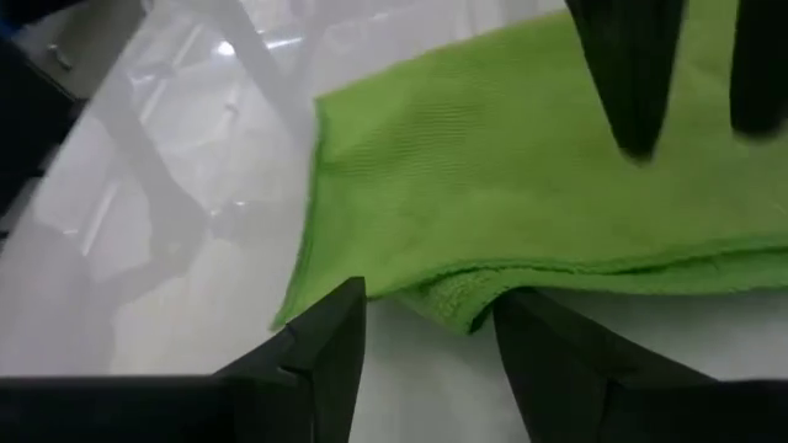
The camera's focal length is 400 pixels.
How much do the fingers need to go left or right to get in line with the towel at pixel (483, 197)?
[A] 0.023 m left
[B] 0.023 m right
=> B
How big a vertical shift, in the end effector's frame, aims the gripper at the towel at pixel (483, 197)?
=> 0.010 m up
How far in front of the tool tip does the towel at pixel (483, 197) sit along the gripper's pointing direction, ignoring sideways offset?
[A] 0.035 m
[B] 0.052 m
=> B
